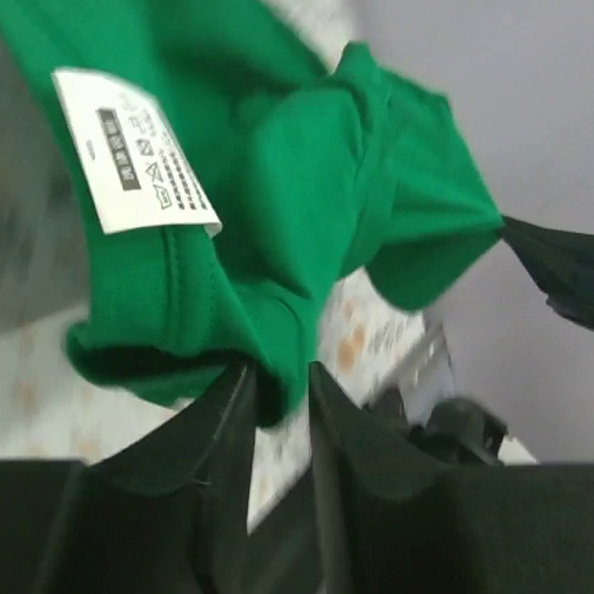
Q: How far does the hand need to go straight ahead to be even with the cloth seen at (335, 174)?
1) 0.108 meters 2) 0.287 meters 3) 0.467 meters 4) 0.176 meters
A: 1) 0.108 meters
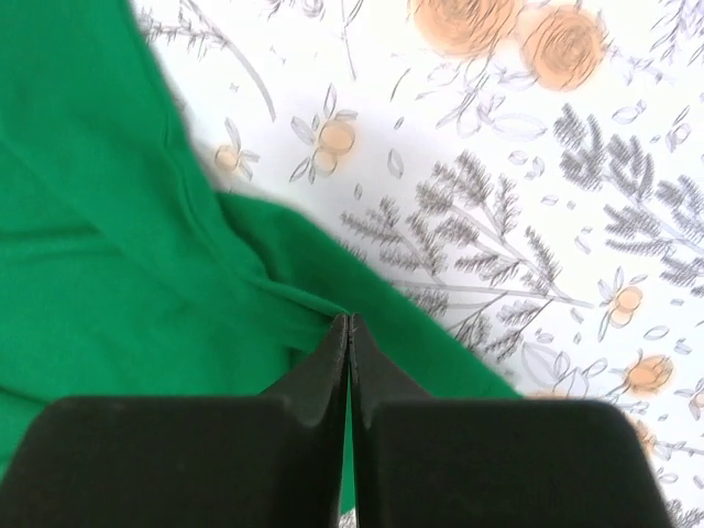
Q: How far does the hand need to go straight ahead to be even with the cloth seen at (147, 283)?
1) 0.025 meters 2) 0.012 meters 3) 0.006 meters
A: 1) 0.025 meters
